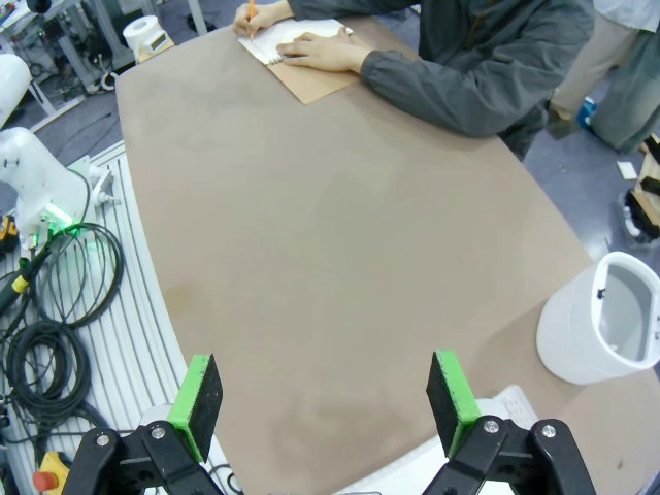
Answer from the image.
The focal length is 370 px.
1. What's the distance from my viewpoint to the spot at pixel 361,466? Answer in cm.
39.4 centimetres
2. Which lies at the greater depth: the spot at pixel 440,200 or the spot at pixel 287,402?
the spot at pixel 440,200
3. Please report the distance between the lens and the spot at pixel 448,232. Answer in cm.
51.2 centimetres
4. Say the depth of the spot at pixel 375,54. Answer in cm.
58.4 centimetres
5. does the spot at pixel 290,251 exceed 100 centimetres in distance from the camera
no
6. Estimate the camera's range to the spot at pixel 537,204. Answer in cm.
52.8 centimetres
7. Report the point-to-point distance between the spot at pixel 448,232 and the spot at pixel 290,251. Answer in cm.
22.2 centimetres
